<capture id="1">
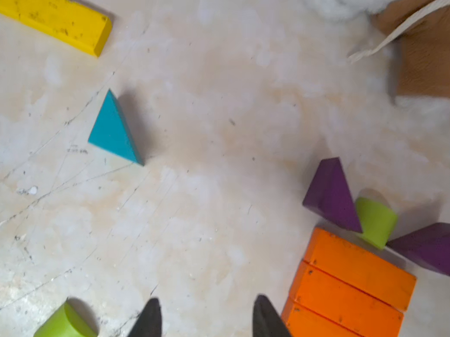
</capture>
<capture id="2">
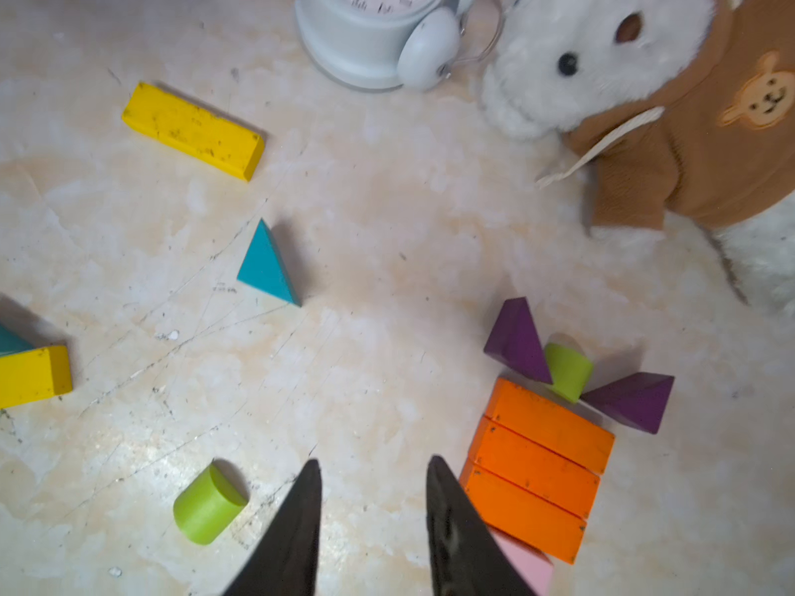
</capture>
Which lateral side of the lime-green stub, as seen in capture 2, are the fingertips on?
left
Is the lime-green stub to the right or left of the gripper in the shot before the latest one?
right
